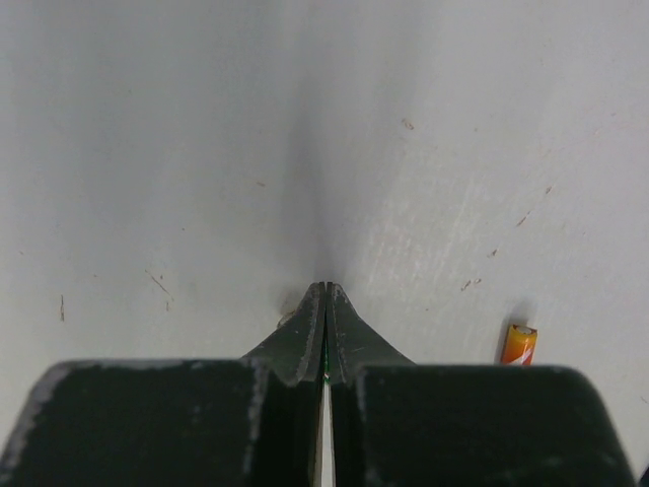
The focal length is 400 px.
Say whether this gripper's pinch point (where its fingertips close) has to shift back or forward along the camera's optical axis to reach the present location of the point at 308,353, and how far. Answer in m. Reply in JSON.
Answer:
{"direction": "back", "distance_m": 0.067}

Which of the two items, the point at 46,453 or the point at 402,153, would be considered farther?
the point at 402,153

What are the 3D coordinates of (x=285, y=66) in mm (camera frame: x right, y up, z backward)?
(-14, 59, -129)

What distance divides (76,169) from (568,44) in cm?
17.2

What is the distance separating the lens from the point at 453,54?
13.0 centimetres

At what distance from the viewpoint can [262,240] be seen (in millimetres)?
145

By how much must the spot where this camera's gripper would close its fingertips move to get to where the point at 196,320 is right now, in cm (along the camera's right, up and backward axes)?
(-5.0, -1.2, -0.4)

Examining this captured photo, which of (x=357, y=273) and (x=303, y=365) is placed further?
(x=357, y=273)

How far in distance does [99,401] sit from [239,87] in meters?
0.12

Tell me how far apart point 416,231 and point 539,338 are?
7.1 cm

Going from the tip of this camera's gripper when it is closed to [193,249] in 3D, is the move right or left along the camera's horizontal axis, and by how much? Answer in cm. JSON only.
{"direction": "left", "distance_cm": 4.9}

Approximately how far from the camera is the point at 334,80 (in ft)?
0.43

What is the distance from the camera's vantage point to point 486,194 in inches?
5.66

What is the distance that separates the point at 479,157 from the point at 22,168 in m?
0.16

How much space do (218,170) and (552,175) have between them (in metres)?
0.12

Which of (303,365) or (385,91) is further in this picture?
(385,91)

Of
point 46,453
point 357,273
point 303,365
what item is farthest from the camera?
point 357,273

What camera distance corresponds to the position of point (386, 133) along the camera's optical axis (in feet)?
0.45

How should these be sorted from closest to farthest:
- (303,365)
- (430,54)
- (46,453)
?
(46,453) → (303,365) → (430,54)

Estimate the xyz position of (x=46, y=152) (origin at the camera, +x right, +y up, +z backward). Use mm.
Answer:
(-96, 32, -134)

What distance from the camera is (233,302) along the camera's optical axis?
0.15 m

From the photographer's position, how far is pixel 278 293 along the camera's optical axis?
0.497 feet

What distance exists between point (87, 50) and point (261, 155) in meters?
0.06

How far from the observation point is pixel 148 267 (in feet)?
0.48

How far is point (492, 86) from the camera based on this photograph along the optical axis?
0.438ft

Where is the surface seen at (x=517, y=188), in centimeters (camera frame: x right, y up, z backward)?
(6.9, 2.1, -14.4)

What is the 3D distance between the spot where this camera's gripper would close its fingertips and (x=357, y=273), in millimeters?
14
